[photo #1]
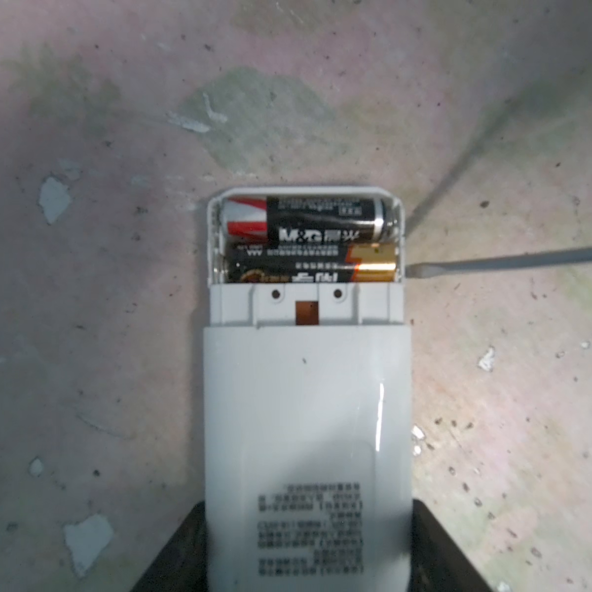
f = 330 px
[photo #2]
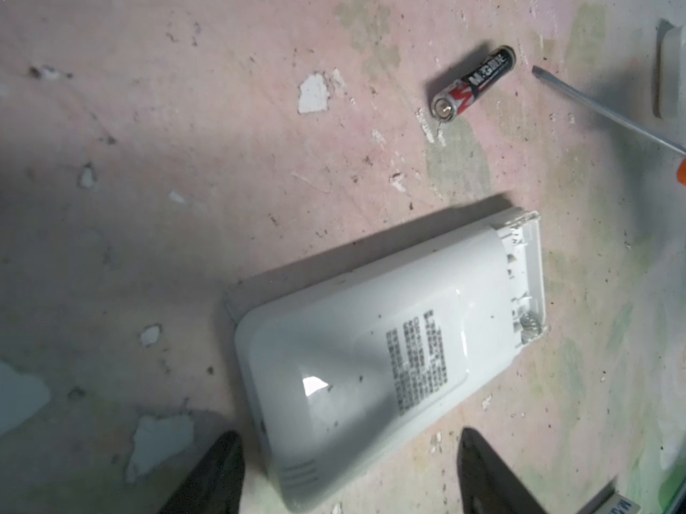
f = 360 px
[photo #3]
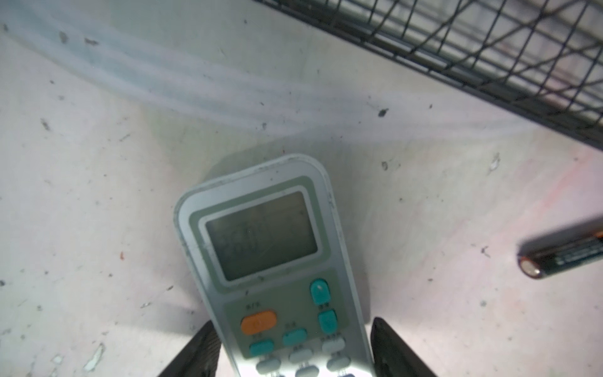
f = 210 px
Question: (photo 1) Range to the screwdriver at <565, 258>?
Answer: 10.2cm

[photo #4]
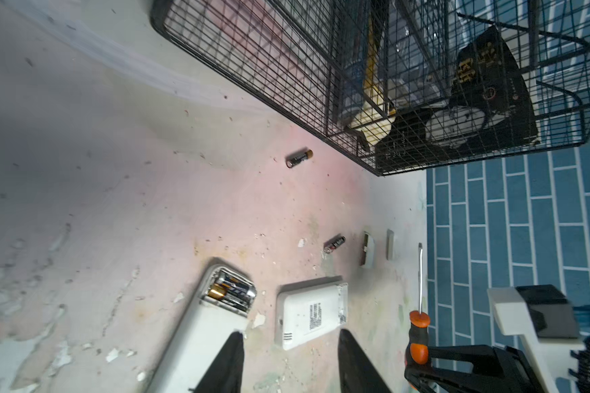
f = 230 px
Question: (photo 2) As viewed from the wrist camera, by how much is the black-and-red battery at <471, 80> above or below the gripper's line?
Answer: up by 7.7cm

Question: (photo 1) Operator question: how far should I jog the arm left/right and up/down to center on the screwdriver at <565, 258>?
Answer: right by 8.1cm; up by 5.9cm

